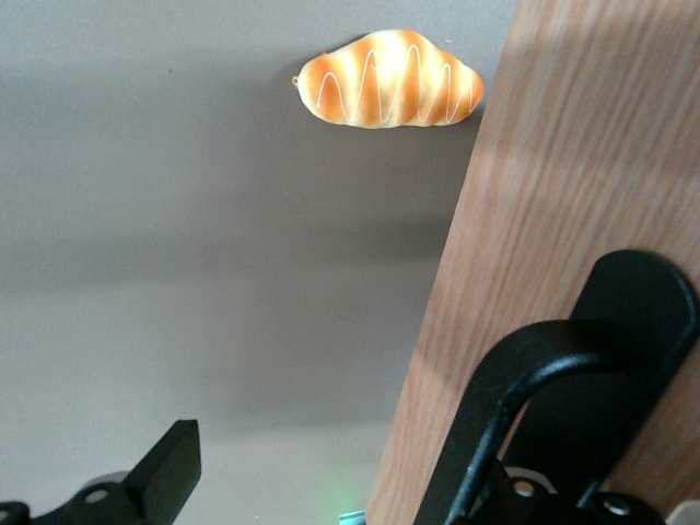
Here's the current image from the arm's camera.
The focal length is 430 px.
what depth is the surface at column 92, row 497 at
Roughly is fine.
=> 0.10 meters.
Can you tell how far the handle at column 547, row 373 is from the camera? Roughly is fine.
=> 0.10 meters.
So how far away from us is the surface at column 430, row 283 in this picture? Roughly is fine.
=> 0.41 meters.
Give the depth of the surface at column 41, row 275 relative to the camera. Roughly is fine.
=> 0.32 meters.
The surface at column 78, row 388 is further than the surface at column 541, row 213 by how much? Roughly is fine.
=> 0.25 meters.
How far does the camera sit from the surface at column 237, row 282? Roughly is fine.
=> 0.36 meters.
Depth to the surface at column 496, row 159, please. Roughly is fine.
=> 0.15 meters.
